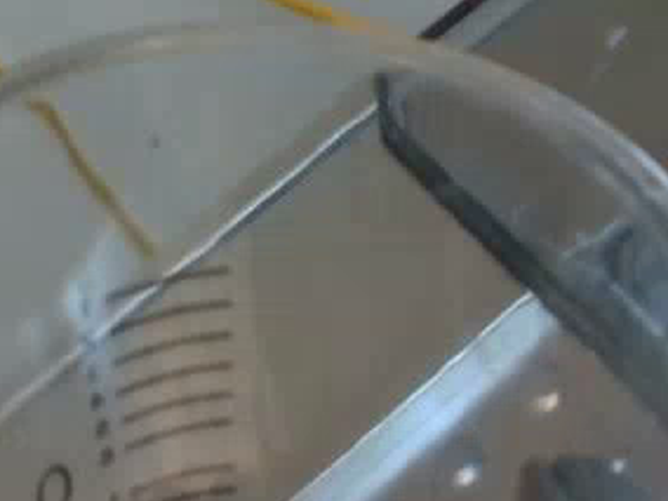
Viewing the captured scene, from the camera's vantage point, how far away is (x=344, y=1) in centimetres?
100.9

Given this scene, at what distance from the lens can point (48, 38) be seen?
2.973 feet

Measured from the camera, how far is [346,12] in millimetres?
1020

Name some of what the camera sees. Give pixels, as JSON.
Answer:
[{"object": "glass", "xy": [203, 436]}]

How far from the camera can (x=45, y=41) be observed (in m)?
0.91
